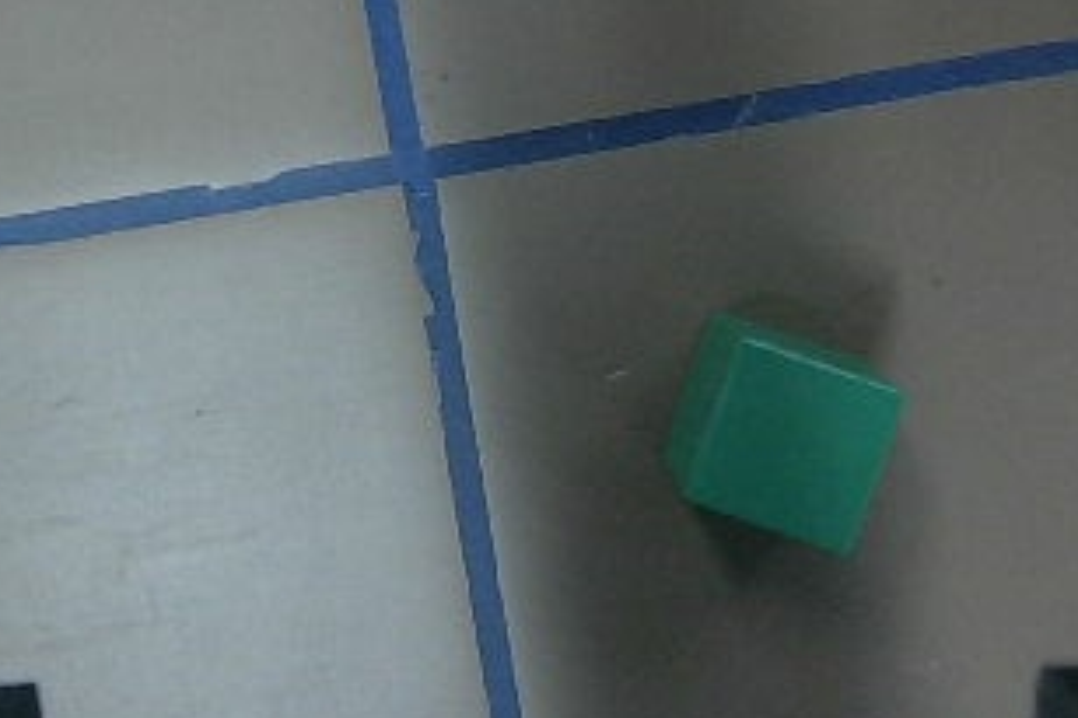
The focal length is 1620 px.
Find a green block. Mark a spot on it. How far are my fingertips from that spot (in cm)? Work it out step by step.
Where the fingertips would meet: pixel (527, 711), depth ≈ 16.0 cm
Green block: pixel (785, 429), depth ≈ 44.8 cm
Forward = object depth - fingertip depth = 44.8 - 16.0 = 28.8 cm
Right of the fingertips ≈ 9.4 cm
Down from the fingertips ≈ 2.5 cm
Straight-line distance = √(forward² + right² + down²) = √(28.8² + 9.4² + 2.5²) = 30.4 cm
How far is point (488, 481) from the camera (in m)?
0.50
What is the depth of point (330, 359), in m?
0.50
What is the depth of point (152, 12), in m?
0.50
